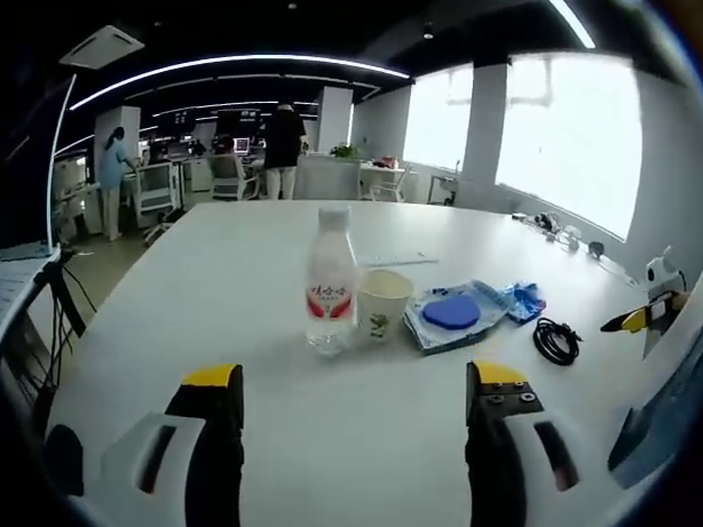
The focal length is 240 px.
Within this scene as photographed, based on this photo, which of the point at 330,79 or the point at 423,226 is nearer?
the point at 423,226

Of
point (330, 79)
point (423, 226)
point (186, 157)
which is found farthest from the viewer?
point (330, 79)

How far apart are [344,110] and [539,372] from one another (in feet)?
20.819

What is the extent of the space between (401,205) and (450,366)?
3.013ft

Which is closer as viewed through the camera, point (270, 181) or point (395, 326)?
point (395, 326)

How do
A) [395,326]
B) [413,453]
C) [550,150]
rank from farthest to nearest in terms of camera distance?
[550,150]
[395,326]
[413,453]

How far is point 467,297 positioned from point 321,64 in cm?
525.4

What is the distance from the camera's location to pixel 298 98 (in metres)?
5.026

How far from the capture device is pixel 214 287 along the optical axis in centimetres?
37.9

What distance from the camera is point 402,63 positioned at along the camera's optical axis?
3.258 m

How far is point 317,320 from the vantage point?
0.254 m

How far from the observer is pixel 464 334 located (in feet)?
1.046

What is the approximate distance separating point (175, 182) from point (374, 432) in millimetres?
3127

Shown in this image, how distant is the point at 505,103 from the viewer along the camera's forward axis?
1958 mm

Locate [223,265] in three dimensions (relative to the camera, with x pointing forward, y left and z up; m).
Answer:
(0.448, 0.262, -0.005)

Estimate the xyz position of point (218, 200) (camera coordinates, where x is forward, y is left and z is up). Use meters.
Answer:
(2.484, 1.580, 0.737)

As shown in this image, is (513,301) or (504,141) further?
(504,141)

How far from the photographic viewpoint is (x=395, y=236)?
699 mm

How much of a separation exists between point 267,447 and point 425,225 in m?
0.814

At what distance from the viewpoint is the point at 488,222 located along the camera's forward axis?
105.6 cm

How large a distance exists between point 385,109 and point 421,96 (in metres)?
1.403

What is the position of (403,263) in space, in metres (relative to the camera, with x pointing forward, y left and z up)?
(0.536, -0.117, 0.000)

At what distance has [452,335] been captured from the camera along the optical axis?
1.053 feet
